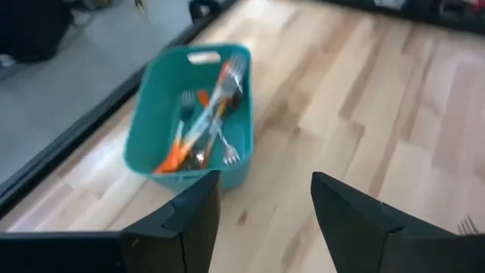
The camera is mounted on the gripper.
lateral correction for the green tray @ <189, 106>: left
the green tray @ <189, 106> depth along approach from the fingertips (inches): 11.4
